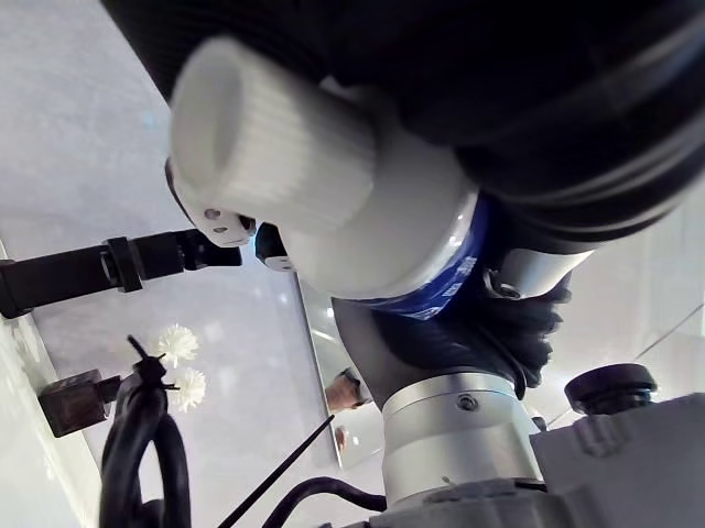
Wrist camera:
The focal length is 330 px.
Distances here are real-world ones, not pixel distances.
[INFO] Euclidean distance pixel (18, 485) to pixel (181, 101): 323 millimeters
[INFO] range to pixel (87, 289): 282 millimeters
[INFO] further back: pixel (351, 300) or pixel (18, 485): pixel (18, 485)
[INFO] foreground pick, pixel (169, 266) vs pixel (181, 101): pixel (181, 101)
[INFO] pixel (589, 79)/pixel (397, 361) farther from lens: pixel (397, 361)
